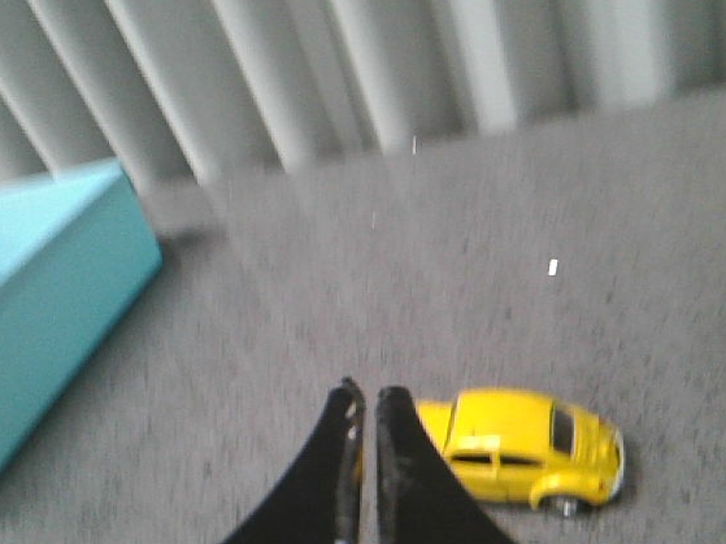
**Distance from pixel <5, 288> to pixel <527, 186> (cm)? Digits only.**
39

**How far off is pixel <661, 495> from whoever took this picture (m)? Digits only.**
0.28

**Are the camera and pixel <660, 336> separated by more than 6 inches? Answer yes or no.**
yes

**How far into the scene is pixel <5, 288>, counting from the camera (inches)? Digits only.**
17

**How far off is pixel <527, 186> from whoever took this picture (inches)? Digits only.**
20

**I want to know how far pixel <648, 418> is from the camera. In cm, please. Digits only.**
31

